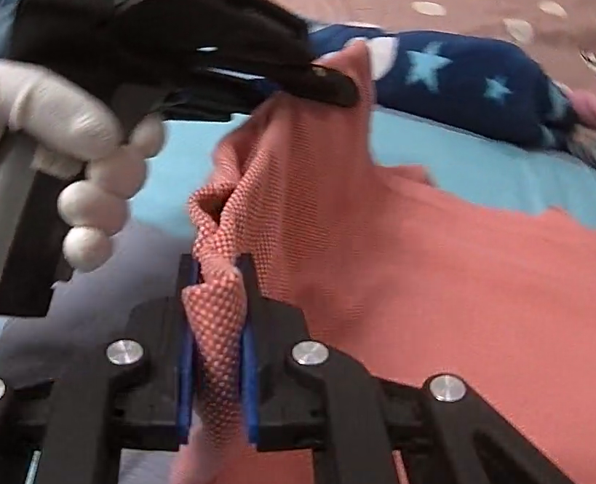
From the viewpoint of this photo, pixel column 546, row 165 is 39cm away.
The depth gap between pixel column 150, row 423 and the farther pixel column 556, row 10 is 73cm.
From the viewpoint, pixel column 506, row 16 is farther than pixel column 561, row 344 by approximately 57cm.
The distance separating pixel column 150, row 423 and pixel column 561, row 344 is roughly 23cm.
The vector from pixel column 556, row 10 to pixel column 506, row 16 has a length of 16cm.
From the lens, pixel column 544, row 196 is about 34cm away.
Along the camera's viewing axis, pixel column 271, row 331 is 10cm out.
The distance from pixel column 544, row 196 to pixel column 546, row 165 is 6cm.
